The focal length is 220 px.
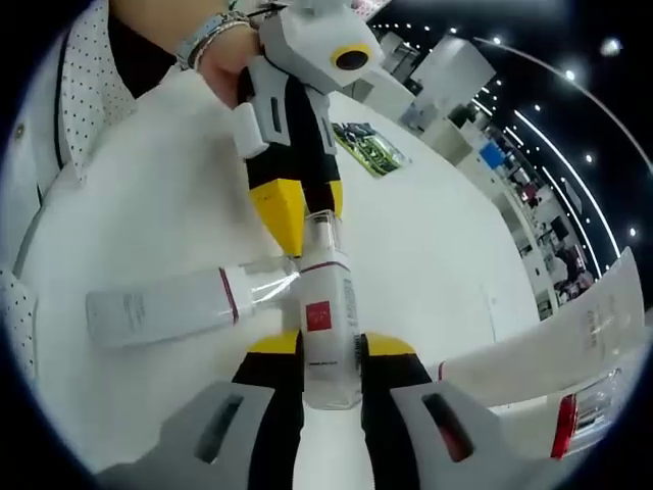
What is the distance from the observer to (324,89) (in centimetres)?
14.9

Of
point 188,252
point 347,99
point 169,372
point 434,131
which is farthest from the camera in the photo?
point 434,131

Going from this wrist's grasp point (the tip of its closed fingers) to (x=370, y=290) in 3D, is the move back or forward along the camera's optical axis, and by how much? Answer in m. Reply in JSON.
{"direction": "forward", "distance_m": 0.060}

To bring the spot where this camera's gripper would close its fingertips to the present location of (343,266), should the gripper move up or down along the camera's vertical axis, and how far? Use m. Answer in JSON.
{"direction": "up", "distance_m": 0.039}

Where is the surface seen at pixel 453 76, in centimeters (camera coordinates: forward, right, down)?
(284.1, 248.0, -330.9)

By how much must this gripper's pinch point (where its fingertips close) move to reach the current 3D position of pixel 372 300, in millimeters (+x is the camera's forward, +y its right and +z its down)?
(55, 26, -3)

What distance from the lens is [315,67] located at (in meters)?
0.116

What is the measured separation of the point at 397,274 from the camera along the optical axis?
21.6 centimetres

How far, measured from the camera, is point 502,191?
71.55 inches

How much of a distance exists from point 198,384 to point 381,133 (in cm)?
49.1

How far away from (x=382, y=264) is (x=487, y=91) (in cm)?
583.7

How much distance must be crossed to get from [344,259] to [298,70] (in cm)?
13.8

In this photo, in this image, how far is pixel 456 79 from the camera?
2869 millimetres

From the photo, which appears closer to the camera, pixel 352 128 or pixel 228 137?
pixel 228 137

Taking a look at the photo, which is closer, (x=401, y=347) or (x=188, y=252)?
(x=401, y=347)

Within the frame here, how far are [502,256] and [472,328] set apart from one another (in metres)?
0.405

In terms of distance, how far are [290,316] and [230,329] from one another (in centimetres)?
4.2

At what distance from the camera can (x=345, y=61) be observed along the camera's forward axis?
0.366 feet

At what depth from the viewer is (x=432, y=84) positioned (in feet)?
10.290

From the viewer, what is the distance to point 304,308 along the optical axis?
0.120 m

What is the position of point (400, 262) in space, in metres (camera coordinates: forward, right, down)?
(0.226, 0.077, 0.024)

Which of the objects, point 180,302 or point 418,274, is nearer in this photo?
point 180,302

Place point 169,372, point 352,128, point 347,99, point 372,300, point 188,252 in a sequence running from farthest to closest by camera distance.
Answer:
1. point 347,99
2. point 352,128
3. point 372,300
4. point 188,252
5. point 169,372

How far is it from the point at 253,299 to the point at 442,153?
12.577ft

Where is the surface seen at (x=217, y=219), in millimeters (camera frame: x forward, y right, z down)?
(149, -85, -16)

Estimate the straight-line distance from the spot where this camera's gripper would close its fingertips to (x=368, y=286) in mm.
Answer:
67

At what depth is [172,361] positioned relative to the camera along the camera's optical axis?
3.38 inches
